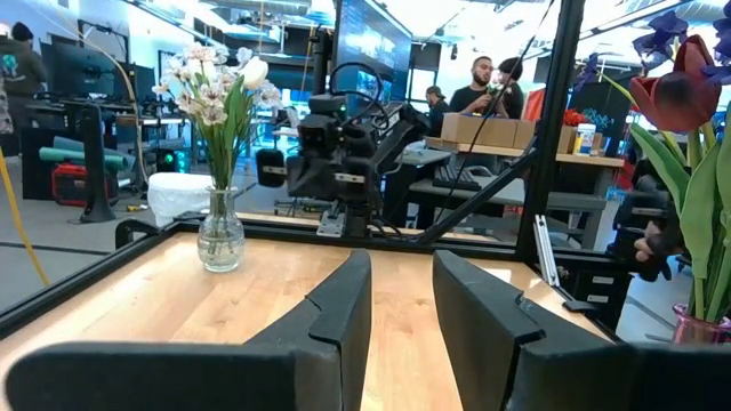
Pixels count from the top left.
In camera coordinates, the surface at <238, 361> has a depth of 0.03 m.
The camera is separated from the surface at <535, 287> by 0.67 m.
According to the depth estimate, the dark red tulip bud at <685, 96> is 0.21 m from the camera.
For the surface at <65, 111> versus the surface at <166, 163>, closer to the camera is the surface at <65, 111>.
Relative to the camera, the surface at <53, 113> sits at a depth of 4.02 m.
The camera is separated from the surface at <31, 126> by 3.98 m.
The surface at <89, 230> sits 3.29 m from the camera.
